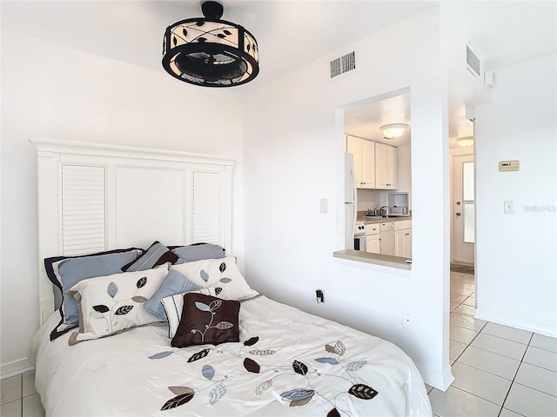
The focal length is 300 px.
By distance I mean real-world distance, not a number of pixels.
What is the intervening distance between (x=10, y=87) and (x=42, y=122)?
0.29 meters

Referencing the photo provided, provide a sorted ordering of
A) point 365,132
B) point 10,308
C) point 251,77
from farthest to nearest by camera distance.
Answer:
point 365,132, point 10,308, point 251,77

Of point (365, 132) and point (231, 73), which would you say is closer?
point (231, 73)

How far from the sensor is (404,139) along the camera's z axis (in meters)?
5.14

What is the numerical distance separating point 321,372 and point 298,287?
5.01ft

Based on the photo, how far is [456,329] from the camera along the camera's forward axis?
289 cm

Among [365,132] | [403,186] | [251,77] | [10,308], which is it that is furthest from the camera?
[403,186]

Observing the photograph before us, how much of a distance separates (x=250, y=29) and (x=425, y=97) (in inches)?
51.8

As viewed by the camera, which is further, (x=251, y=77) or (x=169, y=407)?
(x=251, y=77)

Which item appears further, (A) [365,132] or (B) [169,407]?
(A) [365,132]

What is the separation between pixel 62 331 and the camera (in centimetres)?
183

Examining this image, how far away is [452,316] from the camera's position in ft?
10.6

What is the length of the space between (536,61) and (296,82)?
219 cm

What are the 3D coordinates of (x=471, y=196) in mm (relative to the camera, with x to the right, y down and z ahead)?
(3500, -213, 5488)

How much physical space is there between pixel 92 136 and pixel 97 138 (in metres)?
0.04

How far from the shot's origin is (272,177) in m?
3.13

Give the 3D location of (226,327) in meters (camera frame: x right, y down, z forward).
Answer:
(-0.30, 0.70, 1.77)

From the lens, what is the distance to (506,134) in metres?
2.99

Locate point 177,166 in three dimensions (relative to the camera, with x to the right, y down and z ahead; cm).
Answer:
(-97, -41, 291)

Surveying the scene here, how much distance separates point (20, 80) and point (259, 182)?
2111 mm

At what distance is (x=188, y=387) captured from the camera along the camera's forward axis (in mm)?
1280

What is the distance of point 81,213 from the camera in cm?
238

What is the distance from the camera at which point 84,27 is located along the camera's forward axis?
2164mm
